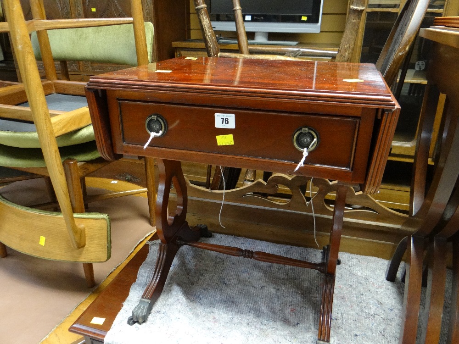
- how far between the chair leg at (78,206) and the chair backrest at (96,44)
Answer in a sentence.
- The chair leg at (78,206) and the chair backrest at (96,44) sit about 47.3 cm from each other.
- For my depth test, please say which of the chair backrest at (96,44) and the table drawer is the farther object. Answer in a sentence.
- Depth comparison of the chair backrest at (96,44) and the table drawer: the farther is the chair backrest.
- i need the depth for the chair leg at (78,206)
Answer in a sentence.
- The depth of the chair leg at (78,206) is 101.8 cm.
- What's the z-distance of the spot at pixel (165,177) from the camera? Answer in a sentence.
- The spot at pixel (165,177) sits 95.1 cm from the camera.
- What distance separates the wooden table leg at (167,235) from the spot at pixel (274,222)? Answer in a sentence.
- In the real scene, the wooden table leg at (167,235) and the spot at pixel (274,222) are separated by 29.0 cm, point to point.
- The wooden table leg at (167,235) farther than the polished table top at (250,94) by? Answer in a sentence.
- Behind the polished table top at (250,94), at a greater camera distance, sits the wooden table leg at (167,235), by 29.4 cm.
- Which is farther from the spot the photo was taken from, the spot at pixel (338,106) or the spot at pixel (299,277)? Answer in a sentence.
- Of the two, the spot at pixel (338,106) and the spot at pixel (299,277), the farther is the spot at pixel (299,277).
